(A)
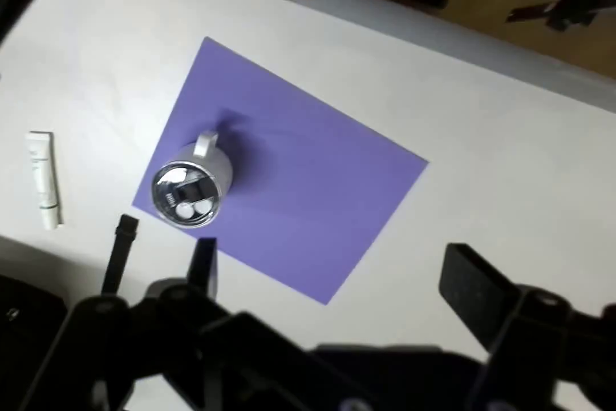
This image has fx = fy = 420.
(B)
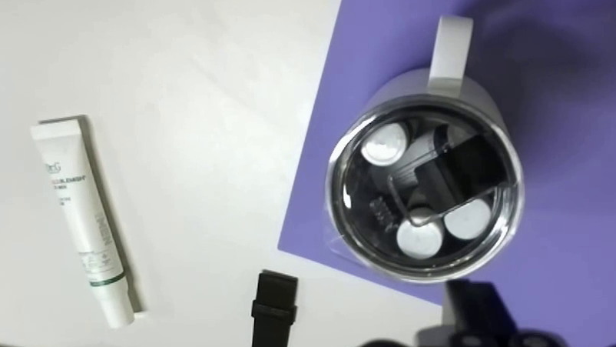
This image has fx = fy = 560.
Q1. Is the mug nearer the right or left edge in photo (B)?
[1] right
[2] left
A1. 1

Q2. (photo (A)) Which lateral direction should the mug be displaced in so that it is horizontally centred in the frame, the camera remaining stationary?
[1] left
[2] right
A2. 2

